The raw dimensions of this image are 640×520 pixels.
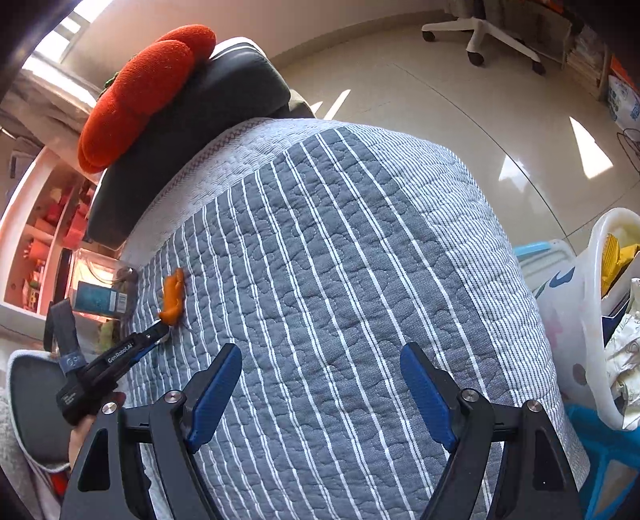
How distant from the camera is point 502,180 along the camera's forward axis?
41.6 centimetres

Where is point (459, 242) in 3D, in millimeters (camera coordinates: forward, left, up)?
(170, -108, 31)

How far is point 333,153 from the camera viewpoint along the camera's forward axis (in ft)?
0.78

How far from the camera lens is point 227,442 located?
203 mm

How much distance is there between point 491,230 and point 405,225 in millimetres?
77

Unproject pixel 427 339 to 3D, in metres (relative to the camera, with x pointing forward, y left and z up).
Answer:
(0.165, -0.077, -0.042)

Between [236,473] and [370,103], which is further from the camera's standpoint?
[370,103]

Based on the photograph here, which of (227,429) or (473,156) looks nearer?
(227,429)

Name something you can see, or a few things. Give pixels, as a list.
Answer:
- bin [596, 319]

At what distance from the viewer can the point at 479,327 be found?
15.0 cm

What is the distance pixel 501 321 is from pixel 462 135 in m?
0.58

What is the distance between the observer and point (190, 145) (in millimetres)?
340

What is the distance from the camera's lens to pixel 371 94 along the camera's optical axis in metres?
0.64

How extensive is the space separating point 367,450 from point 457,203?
21.4 centimetres

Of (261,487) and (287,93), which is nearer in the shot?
(261,487)

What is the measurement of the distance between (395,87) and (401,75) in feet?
0.32

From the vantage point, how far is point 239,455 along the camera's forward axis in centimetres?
19.5

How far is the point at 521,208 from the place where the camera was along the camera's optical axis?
38.6 centimetres
